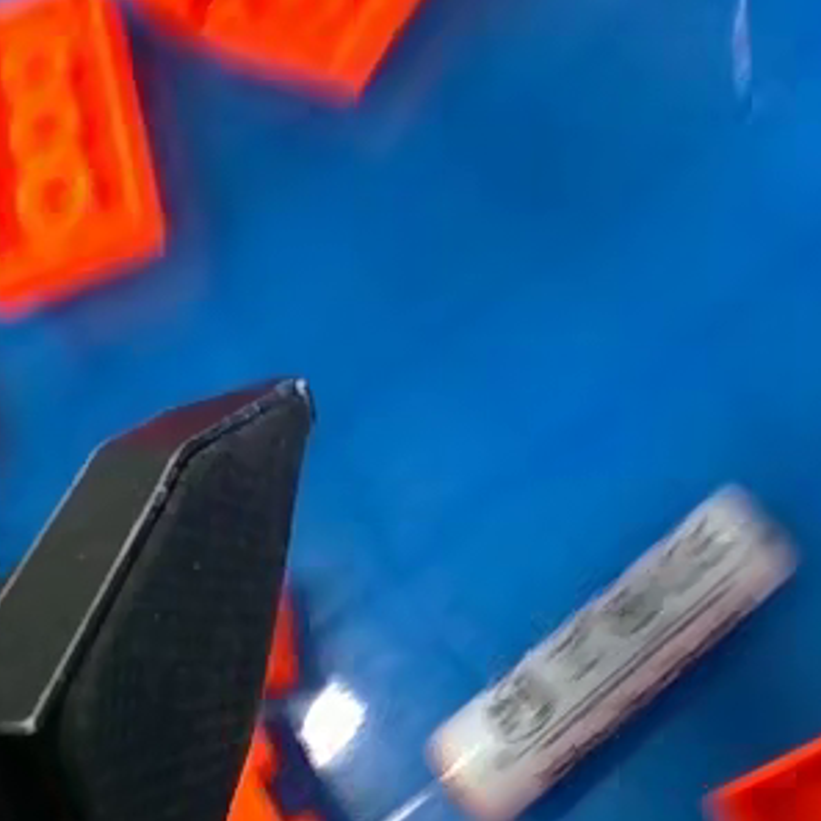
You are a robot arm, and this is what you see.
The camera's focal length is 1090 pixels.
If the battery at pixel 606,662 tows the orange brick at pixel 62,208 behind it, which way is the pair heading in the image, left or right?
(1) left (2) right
(2)
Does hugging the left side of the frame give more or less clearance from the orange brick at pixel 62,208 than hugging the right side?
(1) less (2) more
(1)
